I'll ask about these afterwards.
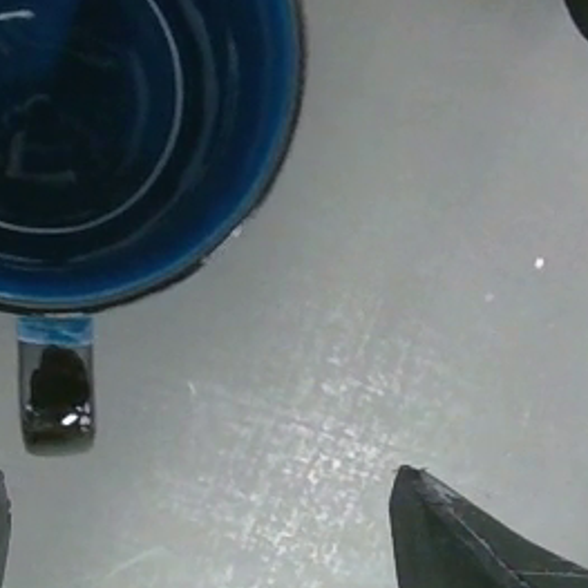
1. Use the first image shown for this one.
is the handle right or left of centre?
Left.
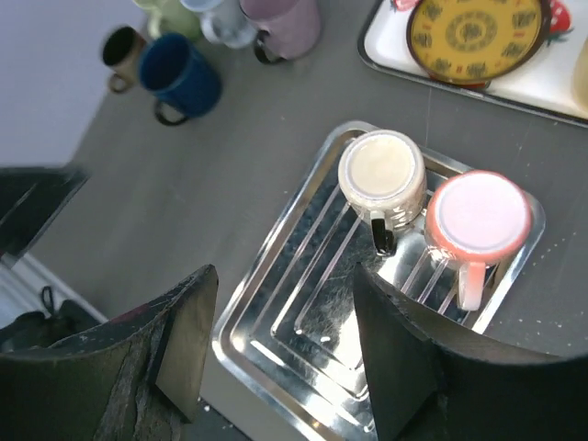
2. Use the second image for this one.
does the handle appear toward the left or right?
Right.
